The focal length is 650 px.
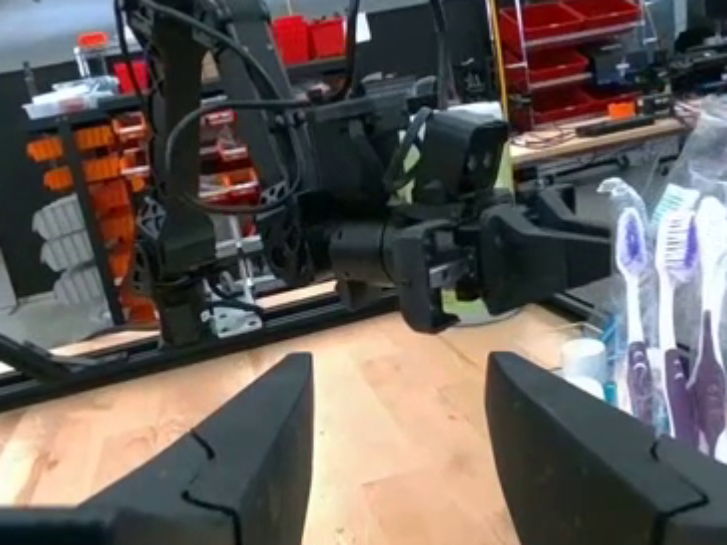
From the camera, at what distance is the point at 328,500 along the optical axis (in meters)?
0.419

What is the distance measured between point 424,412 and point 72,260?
99.21 inches

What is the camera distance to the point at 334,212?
0.457 metres

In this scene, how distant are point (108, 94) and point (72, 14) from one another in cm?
313.6

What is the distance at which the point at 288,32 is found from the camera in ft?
7.333

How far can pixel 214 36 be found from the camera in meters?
0.473

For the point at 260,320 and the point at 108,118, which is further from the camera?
the point at 108,118

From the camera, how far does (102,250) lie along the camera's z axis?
2.546m

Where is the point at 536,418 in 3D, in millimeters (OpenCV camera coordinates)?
(22, 19, 85)

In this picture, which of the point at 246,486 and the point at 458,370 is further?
the point at 458,370

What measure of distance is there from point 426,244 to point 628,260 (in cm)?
9.9

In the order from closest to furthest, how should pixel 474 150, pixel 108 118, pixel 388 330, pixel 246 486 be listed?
pixel 246 486 → pixel 474 150 → pixel 388 330 → pixel 108 118

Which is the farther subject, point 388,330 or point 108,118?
point 108,118

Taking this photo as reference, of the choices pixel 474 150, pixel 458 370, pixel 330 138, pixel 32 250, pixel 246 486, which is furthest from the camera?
pixel 32 250

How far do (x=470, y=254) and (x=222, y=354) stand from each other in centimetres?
41.8

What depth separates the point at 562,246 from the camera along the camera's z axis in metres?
0.343

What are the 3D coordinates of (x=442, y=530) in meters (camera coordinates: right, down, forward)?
(0.045, 0.148, 0.375)

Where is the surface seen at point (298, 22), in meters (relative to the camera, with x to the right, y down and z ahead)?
(-0.228, -0.870, 2.235)

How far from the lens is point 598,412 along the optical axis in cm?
8.2

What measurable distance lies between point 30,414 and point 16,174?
348.1cm

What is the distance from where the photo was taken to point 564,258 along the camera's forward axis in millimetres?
344

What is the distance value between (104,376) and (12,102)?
3549 mm

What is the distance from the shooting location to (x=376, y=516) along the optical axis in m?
0.396
